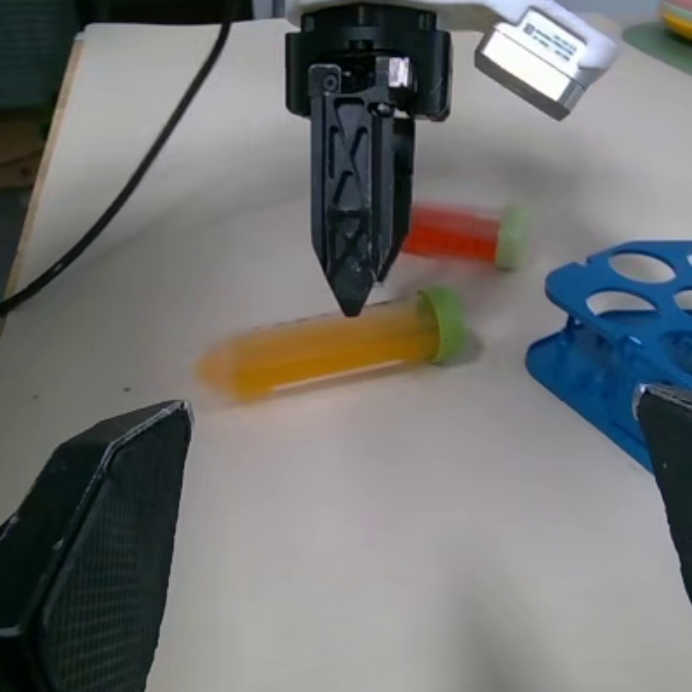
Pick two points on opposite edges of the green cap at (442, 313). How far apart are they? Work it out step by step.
Real size ≈ 3.1 cm
Endpoints: (437, 288), (452, 357)
Size in pixels = sqrt((452 - 437)^2 + (357 - 288)^2) = 71 px
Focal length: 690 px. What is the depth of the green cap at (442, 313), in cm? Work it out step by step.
Distance from the camera = focal length * real size / size in pixels = 690 * 3.1 / 71 = 30.1 cm
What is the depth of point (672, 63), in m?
0.675
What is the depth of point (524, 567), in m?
0.224
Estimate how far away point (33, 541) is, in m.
0.062
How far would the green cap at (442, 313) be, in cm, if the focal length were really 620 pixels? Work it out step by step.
Distance from the camera = focal length * real size / size in pixels = 620 * 3.1 / 71 = 27.1 cm
